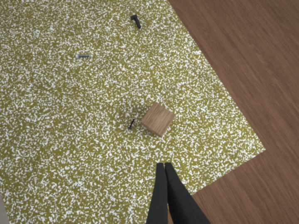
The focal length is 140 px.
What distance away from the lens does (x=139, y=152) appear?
0.303 metres

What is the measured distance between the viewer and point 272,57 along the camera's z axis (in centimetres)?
140.3

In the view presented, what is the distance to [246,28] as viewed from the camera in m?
1.463

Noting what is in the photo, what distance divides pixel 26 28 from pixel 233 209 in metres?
1.571

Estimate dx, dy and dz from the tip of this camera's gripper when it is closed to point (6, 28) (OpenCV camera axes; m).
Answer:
(-0.361, -0.254, 0.240)

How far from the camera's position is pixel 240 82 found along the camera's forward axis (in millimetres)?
1343

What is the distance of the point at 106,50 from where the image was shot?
348 mm

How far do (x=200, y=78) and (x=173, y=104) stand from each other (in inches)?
3.55

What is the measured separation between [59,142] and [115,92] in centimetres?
15.9

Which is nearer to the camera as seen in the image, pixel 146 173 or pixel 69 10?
pixel 146 173

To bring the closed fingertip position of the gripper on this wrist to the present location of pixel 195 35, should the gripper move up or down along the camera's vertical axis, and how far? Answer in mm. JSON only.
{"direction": "up", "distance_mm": 811}

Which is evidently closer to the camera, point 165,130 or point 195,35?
point 165,130

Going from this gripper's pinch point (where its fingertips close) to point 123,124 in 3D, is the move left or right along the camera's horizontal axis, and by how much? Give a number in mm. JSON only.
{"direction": "left", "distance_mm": 68}

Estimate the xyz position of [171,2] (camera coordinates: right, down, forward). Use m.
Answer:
(0.231, -1.140, 1.503)

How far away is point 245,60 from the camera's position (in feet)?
4.564

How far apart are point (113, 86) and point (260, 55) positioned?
1659 mm

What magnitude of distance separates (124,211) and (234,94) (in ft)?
4.505

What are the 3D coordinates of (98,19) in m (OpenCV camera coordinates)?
(-0.128, -0.234, 0.365)

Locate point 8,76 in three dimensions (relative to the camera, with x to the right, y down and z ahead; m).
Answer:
(-0.322, -0.080, 0.329)

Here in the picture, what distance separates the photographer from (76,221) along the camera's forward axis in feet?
0.904

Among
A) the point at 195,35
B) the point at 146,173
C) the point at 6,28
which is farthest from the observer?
the point at 195,35

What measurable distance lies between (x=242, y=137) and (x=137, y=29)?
354 mm

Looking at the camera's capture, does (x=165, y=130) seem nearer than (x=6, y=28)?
Yes

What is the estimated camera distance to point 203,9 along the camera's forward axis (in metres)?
1.495

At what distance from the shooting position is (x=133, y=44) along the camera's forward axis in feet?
1.157

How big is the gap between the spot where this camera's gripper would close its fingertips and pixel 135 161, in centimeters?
19.8

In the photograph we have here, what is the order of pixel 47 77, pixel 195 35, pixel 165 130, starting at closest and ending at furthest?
pixel 165 130, pixel 47 77, pixel 195 35
